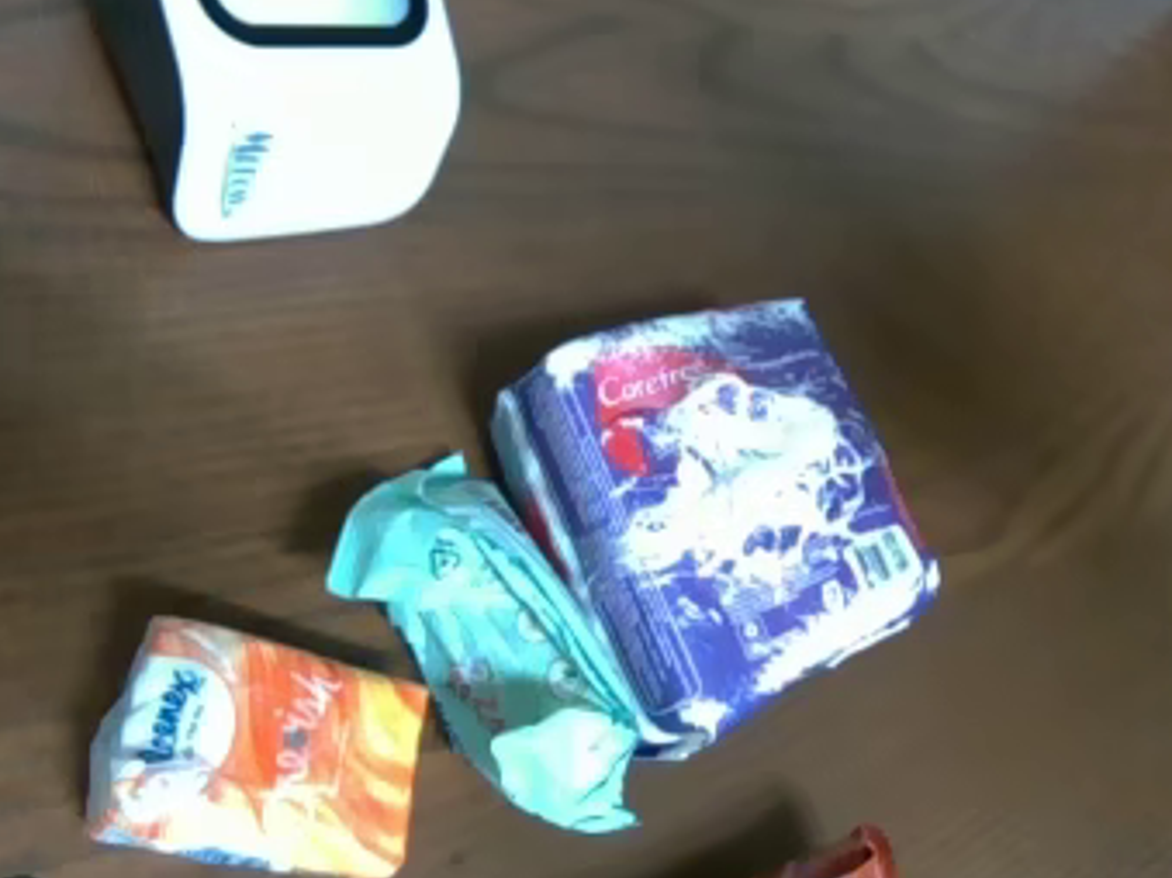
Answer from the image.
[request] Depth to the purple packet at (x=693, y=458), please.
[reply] 33.2 centimetres
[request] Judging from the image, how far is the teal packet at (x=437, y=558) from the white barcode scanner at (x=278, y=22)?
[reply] 15.5 centimetres
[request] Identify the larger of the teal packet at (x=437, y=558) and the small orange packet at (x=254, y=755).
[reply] the teal packet
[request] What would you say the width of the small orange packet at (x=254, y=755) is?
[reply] 5.3 centimetres
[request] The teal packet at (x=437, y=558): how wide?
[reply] 4.9 centimetres
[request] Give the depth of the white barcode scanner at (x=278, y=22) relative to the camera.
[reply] 30.9 centimetres
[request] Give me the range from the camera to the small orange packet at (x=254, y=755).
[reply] 26.8 centimetres
